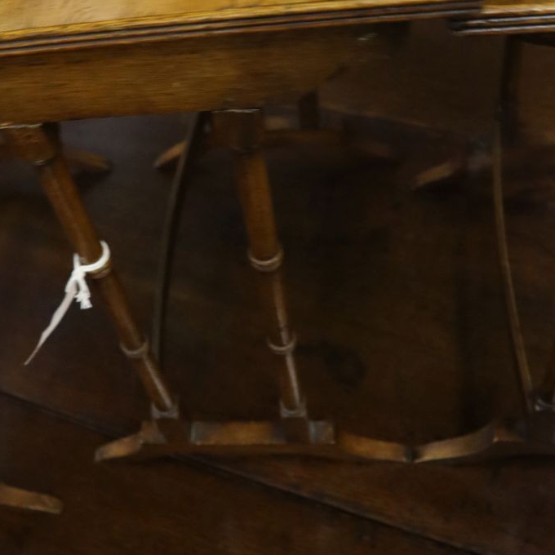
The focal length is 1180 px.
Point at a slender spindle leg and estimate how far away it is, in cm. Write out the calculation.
Pixel: (264, 253)
Edge pixels: (237, 108), (301, 439)
Span in the image = sqrt((301 - 237)^2 + (439 - 108)^2) = 337 px
Real span ≈ 24.0 cm
Distance from the camera = focal length * real span / span in the image = 1180 * 24.0 / 337 = 84.0 cm
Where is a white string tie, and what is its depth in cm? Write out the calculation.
Pixel: (73, 294)
Edge pixels: (26, 366), (105, 245)
Span in the image = sqrt((105 - 26)^2 + (366 - 245)^2) = 145 px
Real span ≈ 10.3 cm
Distance from the camera = focal length * real span / span in the image = 1180 * 10.3 / 145 = 83.8 cm
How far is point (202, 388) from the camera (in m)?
1.12
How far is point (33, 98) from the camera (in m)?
0.73
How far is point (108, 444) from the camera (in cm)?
108.8
